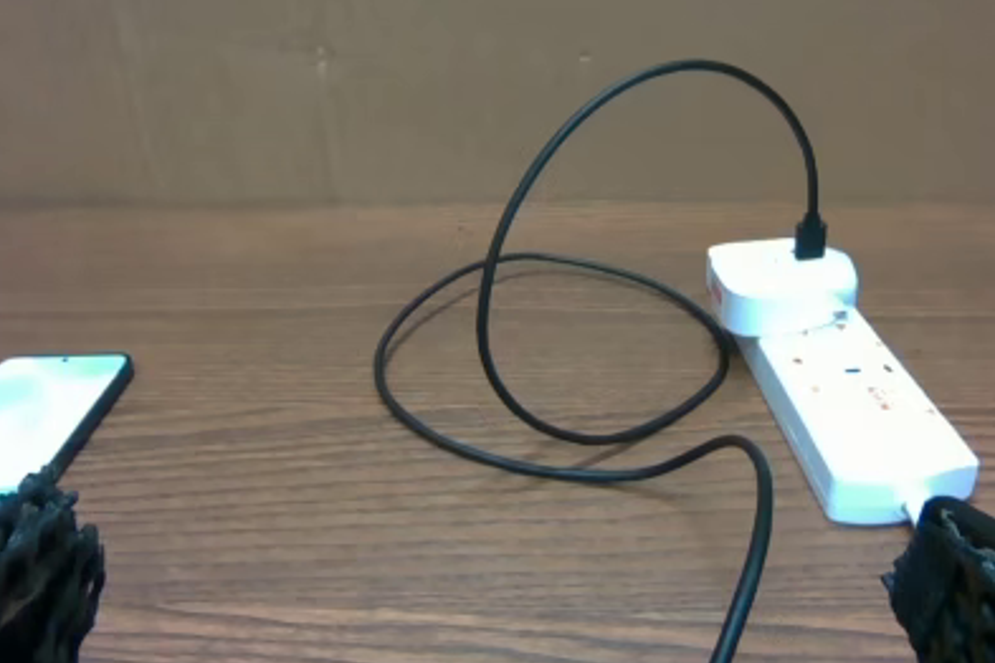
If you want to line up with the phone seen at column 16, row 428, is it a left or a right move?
left
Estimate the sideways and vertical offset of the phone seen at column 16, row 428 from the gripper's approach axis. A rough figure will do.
The gripper should go 0.24 m to the left and 0.18 m down.
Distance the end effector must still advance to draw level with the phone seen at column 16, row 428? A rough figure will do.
About 0.24 m along the axis.
